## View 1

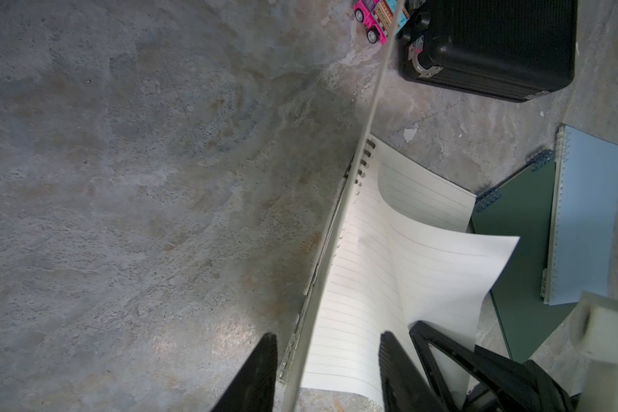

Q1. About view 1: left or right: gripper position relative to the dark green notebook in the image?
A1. left

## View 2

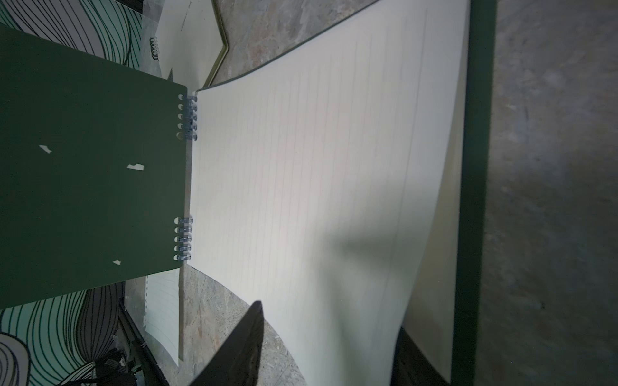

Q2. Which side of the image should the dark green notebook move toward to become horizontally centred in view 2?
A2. right

